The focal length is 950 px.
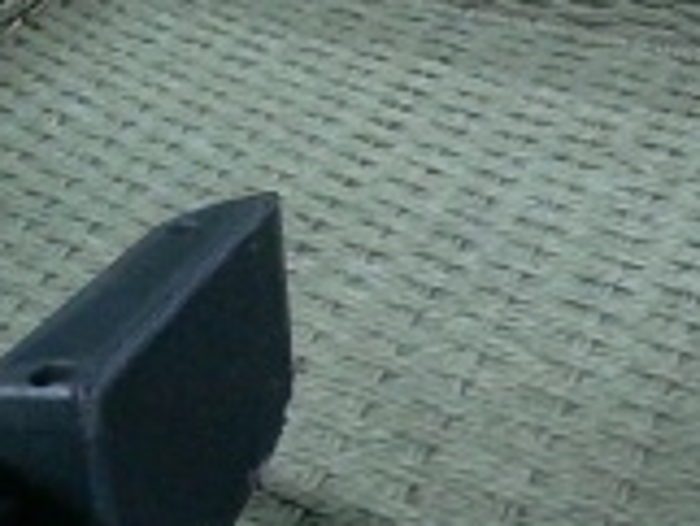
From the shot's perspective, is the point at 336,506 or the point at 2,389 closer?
the point at 2,389

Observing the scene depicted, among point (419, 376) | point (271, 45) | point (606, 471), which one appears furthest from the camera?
point (271, 45)

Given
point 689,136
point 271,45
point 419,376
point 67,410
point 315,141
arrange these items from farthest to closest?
1. point 271,45
2. point 315,141
3. point 689,136
4. point 419,376
5. point 67,410

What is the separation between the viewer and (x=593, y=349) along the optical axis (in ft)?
0.868

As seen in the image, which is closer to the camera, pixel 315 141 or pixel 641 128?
pixel 641 128

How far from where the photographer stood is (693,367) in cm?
25.0

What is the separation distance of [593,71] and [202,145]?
0.145 metres

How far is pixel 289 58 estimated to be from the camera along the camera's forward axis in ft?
1.258

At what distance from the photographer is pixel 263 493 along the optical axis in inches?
10.48

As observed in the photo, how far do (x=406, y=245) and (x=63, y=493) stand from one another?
0.783 feet

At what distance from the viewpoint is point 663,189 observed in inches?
11.50

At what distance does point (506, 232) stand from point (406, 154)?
5.3 centimetres

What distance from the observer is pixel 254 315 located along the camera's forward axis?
0.092m

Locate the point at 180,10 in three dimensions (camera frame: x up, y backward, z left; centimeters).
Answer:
(10.8, -42.2, 7.0)

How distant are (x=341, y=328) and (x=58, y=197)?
127 millimetres

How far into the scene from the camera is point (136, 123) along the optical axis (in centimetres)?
37.9

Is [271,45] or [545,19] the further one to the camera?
[271,45]

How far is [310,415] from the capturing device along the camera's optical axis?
0.911 feet

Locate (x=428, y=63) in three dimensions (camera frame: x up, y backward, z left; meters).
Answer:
(0.077, -0.361, -0.030)

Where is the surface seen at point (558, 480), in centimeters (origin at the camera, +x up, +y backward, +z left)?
(-5.7, -24.3, -5.4)

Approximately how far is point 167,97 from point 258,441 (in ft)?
1.013

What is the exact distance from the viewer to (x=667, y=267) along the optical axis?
10.75 inches

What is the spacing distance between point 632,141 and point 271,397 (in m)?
0.243
